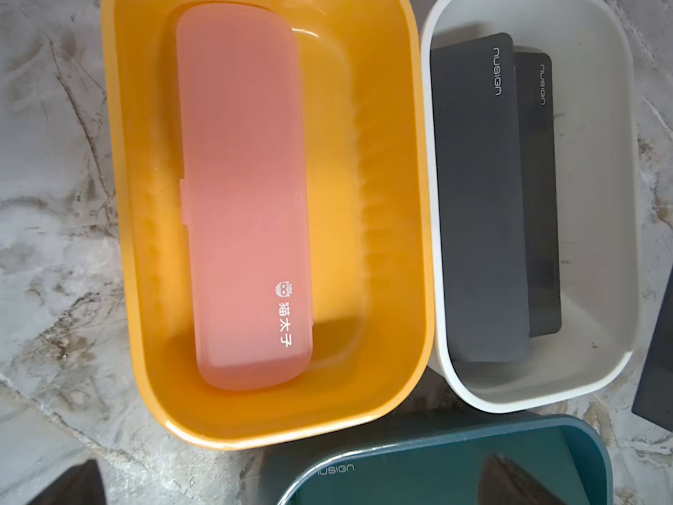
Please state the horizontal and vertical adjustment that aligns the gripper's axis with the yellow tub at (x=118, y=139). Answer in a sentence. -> Shift 7.9 centimeters left and 5.4 centimeters up.
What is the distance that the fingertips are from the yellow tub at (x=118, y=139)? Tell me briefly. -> Looks like 15.4 centimeters.
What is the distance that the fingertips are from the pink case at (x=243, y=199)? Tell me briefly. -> Looks like 16.5 centimeters.
